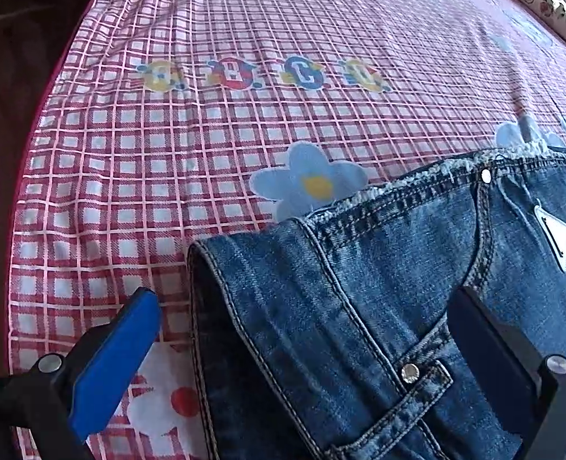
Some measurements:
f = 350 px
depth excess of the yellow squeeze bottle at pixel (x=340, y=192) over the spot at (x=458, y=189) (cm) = no yellow squeeze bottle in view
